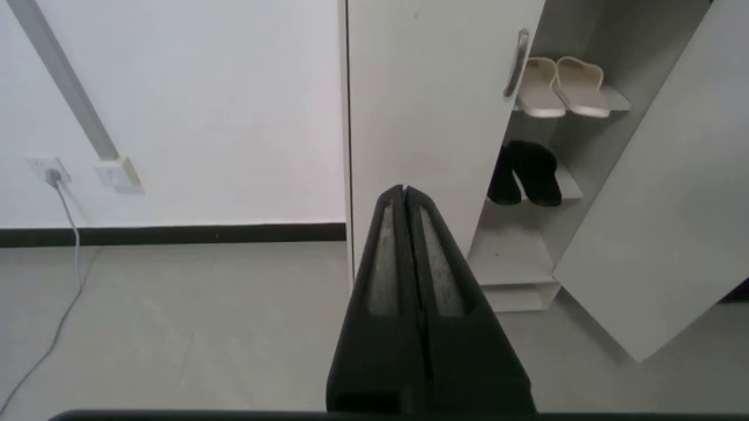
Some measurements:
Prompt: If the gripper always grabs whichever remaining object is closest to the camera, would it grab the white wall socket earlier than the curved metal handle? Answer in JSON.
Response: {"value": "no"}

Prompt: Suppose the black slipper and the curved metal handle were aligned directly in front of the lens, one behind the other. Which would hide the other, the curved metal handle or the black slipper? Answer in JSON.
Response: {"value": "the curved metal handle"}

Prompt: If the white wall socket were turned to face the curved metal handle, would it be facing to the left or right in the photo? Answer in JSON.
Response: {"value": "right"}

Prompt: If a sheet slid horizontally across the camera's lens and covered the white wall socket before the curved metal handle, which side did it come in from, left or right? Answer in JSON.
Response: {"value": "left"}

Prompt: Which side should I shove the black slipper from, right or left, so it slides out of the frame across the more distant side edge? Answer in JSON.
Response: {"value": "right"}

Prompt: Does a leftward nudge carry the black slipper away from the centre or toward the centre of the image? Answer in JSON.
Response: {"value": "toward the centre"}

